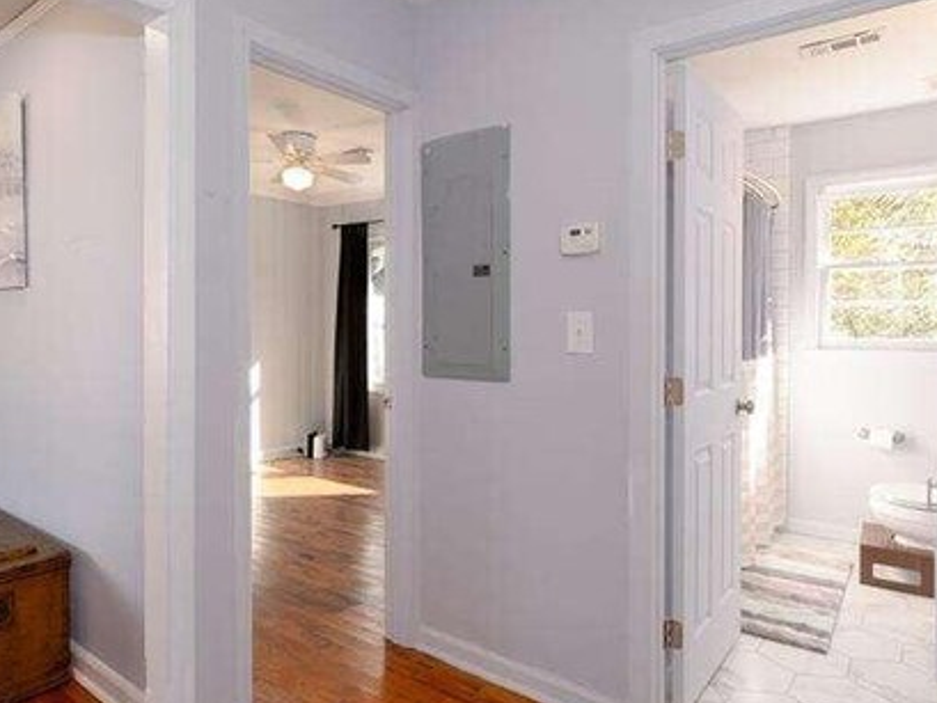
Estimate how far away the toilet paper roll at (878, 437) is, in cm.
371.5
